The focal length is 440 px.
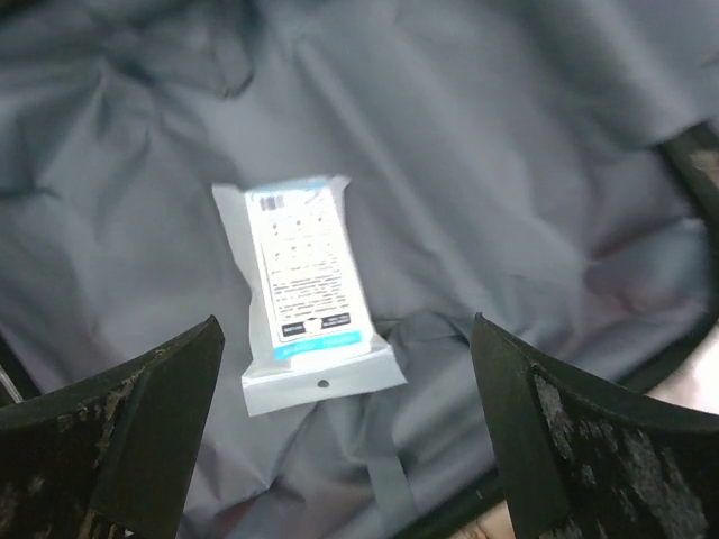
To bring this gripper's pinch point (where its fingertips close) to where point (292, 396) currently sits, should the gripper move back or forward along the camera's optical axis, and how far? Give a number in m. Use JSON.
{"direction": "forward", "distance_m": 0.146}

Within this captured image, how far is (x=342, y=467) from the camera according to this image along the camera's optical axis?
0.327 metres

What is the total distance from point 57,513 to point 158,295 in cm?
28.2

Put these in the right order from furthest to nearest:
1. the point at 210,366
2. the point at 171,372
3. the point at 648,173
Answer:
the point at 648,173 > the point at 210,366 > the point at 171,372

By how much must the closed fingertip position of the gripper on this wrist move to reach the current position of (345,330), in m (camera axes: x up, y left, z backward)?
(-0.021, 0.006, -0.158)

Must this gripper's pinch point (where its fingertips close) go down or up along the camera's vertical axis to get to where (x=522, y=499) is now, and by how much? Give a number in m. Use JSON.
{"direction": "down", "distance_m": 0.034}

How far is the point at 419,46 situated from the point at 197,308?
278mm

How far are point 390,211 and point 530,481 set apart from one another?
10.65 inches

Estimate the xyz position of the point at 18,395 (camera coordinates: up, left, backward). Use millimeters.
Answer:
(-71, 197, -249)

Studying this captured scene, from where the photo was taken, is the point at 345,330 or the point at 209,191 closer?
the point at 345,330

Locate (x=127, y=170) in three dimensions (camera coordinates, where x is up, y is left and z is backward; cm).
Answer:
(7.9, 18.1, -33.8)

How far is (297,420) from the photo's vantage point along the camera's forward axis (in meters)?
0.333

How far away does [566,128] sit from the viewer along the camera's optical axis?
31.9 cm

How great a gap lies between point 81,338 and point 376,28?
33.8 centimetres

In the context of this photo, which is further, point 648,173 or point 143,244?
point 143,244

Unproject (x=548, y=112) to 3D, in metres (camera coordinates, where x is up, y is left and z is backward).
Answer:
(0.119, -0.139, -0.327)

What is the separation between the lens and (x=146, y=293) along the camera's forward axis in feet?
1.089

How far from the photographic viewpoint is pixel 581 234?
354 millimetres

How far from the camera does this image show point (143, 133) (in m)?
0.336

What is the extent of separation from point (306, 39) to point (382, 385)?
27.8 cm

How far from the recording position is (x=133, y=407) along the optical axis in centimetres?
9.3

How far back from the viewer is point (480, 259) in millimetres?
356

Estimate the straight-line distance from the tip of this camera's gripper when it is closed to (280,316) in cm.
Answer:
15.6

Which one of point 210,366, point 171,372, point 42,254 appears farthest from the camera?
point 42,254

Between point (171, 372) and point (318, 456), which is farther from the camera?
point (318, 456)

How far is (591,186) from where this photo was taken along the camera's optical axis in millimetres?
328

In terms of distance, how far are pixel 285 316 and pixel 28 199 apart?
0.223m
